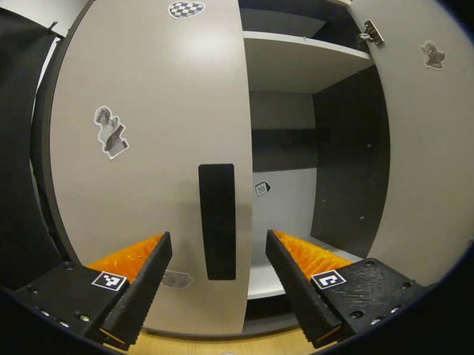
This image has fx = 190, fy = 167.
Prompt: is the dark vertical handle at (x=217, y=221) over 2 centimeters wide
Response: Yes

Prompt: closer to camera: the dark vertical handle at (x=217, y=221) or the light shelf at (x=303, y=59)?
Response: dark vertical handle

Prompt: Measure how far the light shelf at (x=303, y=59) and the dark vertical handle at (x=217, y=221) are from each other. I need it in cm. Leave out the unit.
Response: 29.2

